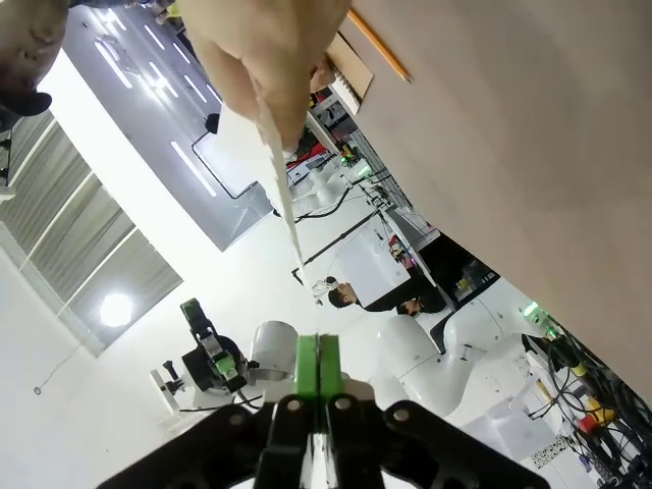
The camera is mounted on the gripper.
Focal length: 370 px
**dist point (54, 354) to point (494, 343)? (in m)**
From point (54, 354) to point (494, 343) it is 4.94 m.

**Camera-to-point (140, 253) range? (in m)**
From where the picture was taken, point (140, 253) is about 4.36 m away.

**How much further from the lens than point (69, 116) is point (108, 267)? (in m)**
Point (108, 267) is more remote from the camera than point (69, 116) by 0.84 m.

